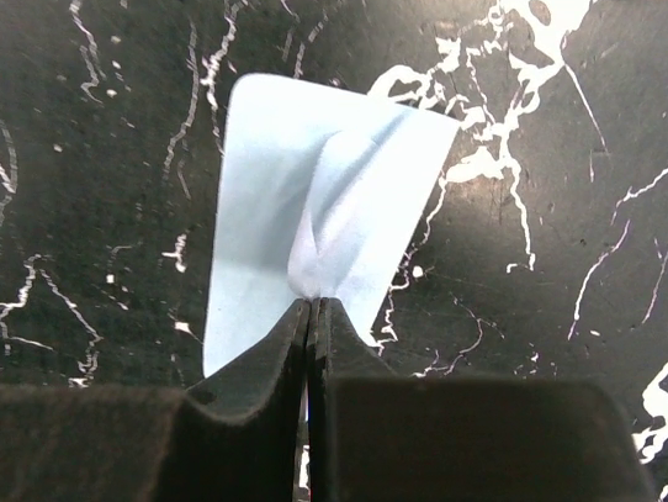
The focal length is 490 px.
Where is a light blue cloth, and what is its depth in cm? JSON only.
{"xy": [330, 170], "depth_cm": 16.5}
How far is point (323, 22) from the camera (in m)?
0.147
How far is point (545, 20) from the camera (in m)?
0.145
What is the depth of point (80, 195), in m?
0.174
